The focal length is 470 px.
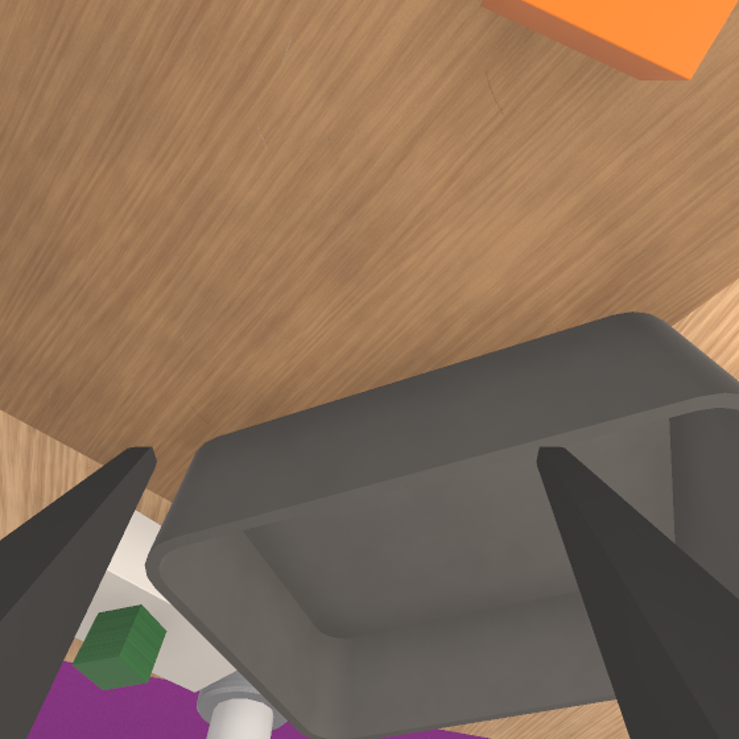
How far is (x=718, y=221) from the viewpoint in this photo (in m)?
0.225

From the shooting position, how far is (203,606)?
0.272 m

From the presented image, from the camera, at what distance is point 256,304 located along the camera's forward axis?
9.73 inches

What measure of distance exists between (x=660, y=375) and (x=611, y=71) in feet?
0.420

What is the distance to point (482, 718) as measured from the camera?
0.328 metres

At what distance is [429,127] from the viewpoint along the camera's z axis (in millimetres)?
204

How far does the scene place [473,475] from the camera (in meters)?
0.307

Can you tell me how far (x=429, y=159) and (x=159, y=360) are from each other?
0.180 meters

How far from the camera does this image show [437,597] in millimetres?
376

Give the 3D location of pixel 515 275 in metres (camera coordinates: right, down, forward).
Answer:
(0.074, -0.048, 0.239)

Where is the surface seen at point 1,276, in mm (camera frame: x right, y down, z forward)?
(-187, -47, 239)

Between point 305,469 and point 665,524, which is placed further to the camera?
point 665,524

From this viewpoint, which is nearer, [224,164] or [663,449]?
[224,164]

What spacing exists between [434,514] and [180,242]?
234 millimetres

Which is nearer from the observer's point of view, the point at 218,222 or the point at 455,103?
the point at 455,103

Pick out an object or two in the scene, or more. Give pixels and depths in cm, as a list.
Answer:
- block [627, 31]: 15.7 cm
- bin [451, 550]: 34.7 cm
- cube [120, 648]: 28.6 cm

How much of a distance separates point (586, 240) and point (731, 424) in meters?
0.108

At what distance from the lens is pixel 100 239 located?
0.752 ft
